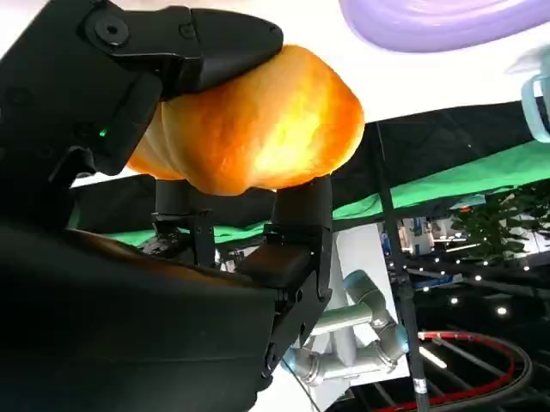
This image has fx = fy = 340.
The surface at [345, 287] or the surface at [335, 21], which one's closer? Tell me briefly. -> The surface at [335, 21], I think.
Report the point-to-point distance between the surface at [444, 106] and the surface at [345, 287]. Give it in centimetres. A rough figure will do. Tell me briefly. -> Approximately 109 centimetres.
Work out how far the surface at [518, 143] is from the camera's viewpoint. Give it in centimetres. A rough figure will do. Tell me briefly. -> Approximately 76 centimetres.
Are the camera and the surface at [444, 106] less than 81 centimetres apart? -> yes
